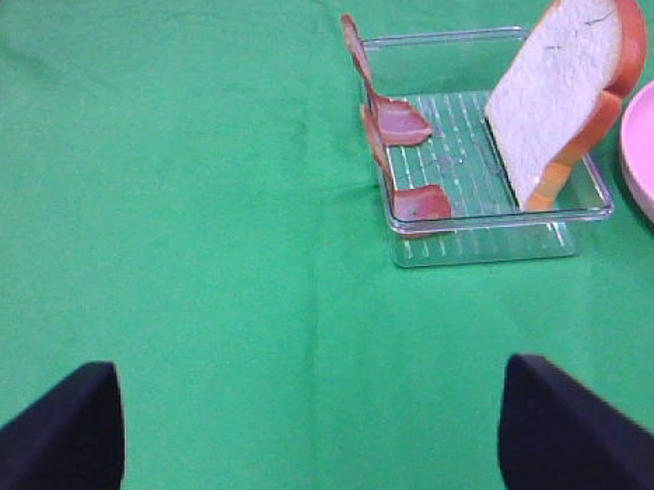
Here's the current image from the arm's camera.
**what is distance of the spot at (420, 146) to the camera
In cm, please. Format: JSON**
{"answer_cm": 51.6}

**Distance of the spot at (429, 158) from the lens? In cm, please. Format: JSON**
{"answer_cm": 50.7}

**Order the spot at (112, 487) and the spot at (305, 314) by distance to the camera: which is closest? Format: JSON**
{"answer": "spot at (112, 487)"}

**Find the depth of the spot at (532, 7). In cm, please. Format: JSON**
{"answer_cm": 63.0}

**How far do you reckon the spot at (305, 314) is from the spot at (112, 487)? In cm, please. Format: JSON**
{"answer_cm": 31.0}

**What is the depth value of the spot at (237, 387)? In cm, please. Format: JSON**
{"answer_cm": 39.4}

